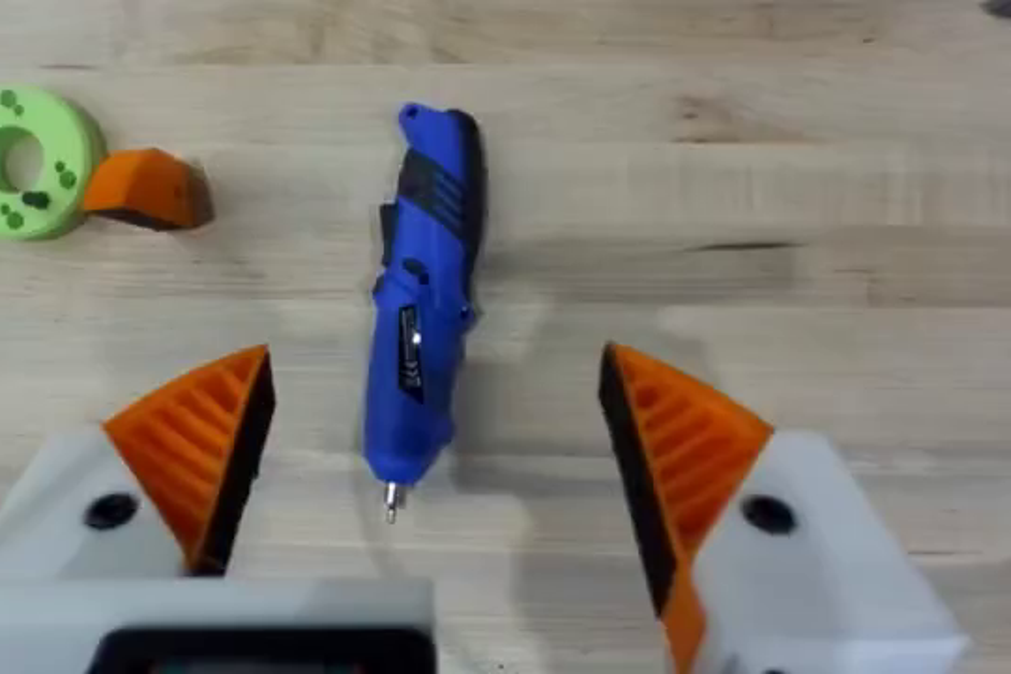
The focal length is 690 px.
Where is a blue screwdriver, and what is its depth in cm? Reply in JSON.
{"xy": [424, 281], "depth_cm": 35.6}
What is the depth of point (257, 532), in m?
0.405
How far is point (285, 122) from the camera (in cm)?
39.7
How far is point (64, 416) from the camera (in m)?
0.409
